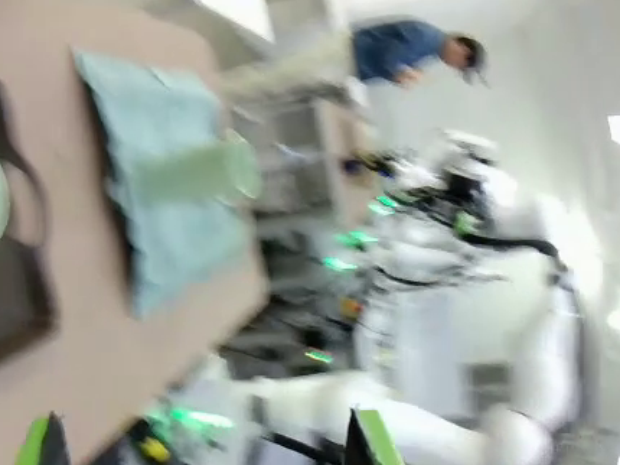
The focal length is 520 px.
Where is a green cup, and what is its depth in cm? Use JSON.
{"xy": [219, 169], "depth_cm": 69.4}
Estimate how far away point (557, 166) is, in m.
4.299
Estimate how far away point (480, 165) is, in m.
0.814
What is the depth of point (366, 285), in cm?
293.4
